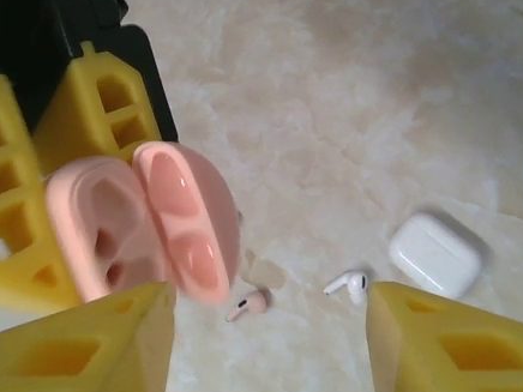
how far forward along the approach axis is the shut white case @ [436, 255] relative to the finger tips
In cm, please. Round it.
approx. 19 cm
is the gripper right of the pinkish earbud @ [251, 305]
yes
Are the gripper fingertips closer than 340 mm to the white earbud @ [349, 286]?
yes
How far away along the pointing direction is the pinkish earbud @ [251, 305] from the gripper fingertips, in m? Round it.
approx. 0.19 m
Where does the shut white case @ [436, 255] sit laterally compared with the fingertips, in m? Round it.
right by 0.12 m
